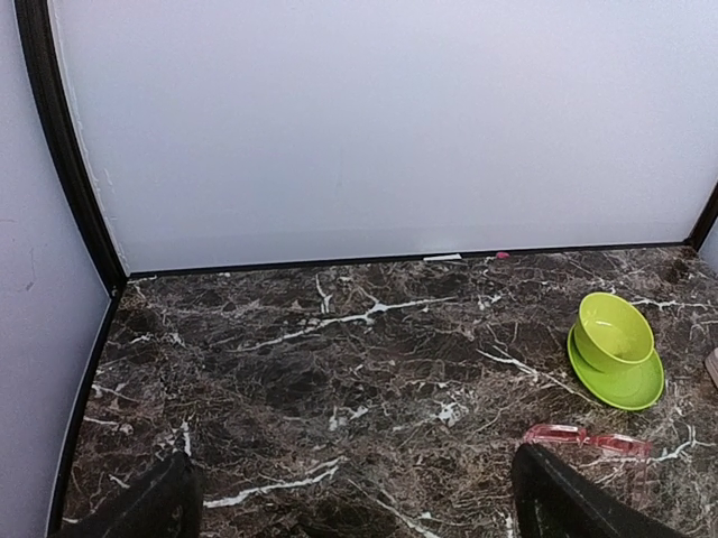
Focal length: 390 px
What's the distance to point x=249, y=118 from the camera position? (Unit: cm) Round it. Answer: ~42 centimetres.
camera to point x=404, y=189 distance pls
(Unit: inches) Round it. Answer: ~20 inches.
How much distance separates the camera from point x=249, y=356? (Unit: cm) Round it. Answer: ~42 centimetres.
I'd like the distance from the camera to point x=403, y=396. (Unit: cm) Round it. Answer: ~39 centimetres.
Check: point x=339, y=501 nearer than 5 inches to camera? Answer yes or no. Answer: No.
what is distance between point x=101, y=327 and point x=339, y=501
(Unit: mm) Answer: ~386 millimetres.
